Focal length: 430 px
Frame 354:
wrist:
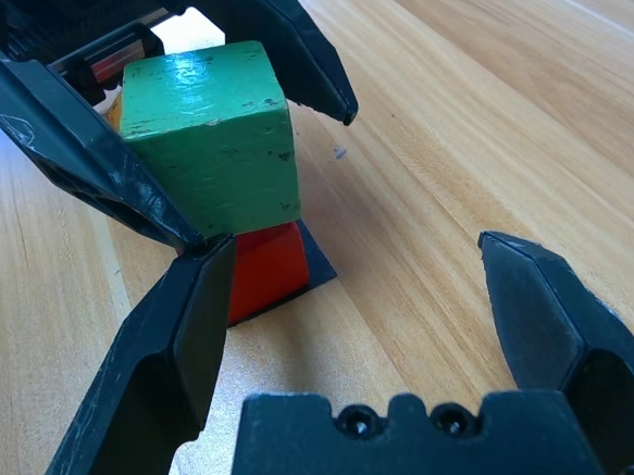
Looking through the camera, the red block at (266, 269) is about 15.3 cm away.
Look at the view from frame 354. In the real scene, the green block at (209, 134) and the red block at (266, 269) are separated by 6.6 cm, point to point.
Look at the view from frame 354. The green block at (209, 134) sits 9.7 cm from the camera.
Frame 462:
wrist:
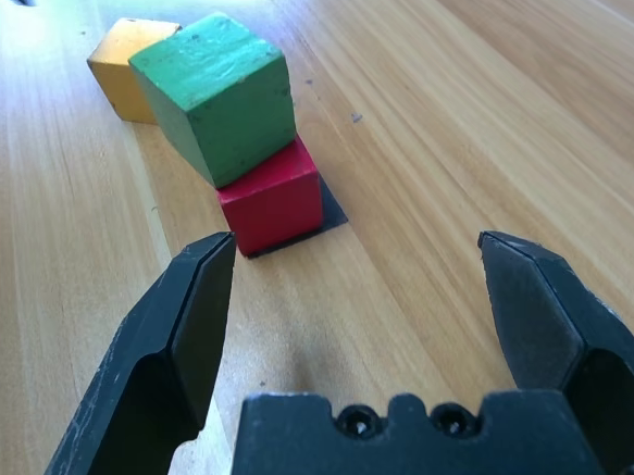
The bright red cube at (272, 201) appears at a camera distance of 16.8 cm.
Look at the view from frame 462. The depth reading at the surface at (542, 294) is 9.0 cm.
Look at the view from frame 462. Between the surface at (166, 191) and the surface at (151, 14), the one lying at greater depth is the surface at (151, 14).
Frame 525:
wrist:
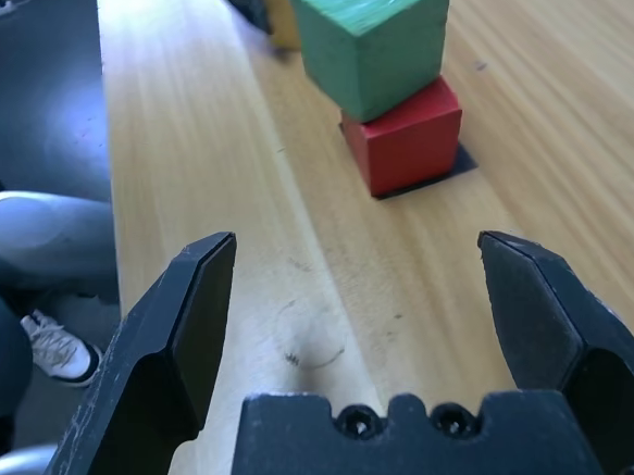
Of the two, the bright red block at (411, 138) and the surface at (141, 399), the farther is the bright red block at (411, 138).
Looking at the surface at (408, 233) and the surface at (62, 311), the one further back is the surface at (62, 311).
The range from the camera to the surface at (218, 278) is 11.0 cm.
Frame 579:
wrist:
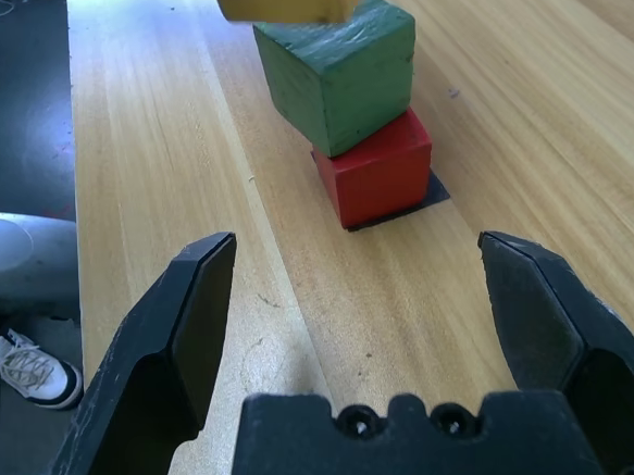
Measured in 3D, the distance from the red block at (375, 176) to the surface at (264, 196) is 6.3 cm.
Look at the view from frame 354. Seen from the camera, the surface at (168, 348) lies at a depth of 7.8 cm.
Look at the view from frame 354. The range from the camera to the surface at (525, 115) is 21.4 cm.
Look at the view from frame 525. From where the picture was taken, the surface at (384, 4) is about 13.6 cm away.
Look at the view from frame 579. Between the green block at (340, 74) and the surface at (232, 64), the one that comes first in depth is the green block at (340, 74).
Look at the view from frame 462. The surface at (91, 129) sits 24.5 cm from the camera.
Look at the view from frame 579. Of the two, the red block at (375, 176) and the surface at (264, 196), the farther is the surface at (264, 196).
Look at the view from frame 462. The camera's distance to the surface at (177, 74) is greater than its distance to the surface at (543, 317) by 4.8 cm.
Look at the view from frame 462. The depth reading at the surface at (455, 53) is 25.8 cm.
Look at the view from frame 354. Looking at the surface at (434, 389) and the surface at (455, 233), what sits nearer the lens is the surface at (434, 389).
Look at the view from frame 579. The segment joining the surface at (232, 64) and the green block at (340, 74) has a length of 15.8 cm.
